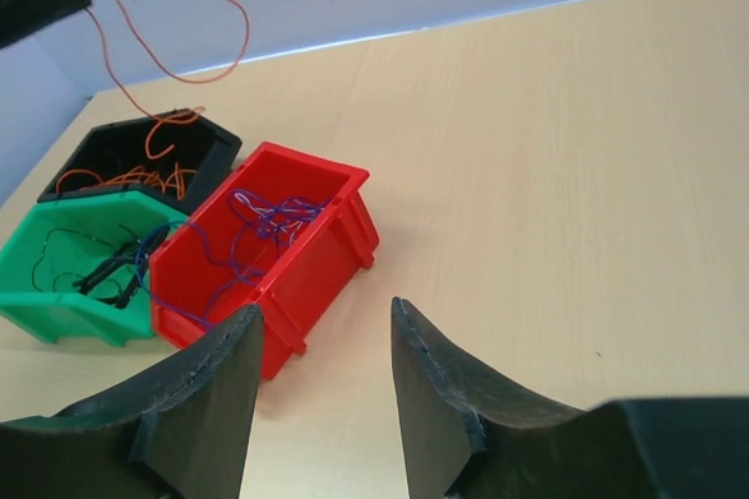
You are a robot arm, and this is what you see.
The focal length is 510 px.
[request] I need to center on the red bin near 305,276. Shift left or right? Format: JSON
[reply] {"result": "left"}
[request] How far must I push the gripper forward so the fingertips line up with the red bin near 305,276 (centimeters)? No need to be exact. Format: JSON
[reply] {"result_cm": 13}
